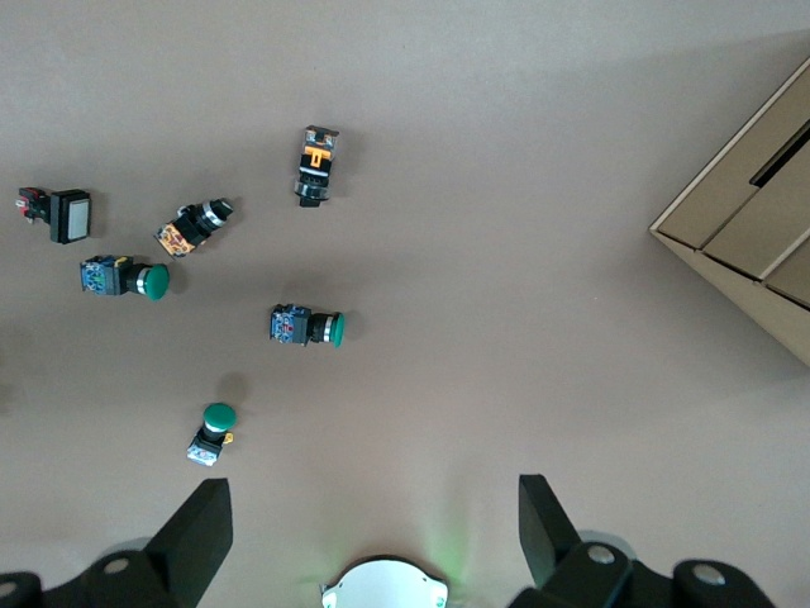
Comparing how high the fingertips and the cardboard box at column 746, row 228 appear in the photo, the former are lower.
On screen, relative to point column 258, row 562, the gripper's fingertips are higher.
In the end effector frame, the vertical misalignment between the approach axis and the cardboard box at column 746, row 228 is 10 cm up.
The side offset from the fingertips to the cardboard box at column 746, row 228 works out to 30 cm to the right.
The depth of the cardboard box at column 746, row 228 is 41 cm.
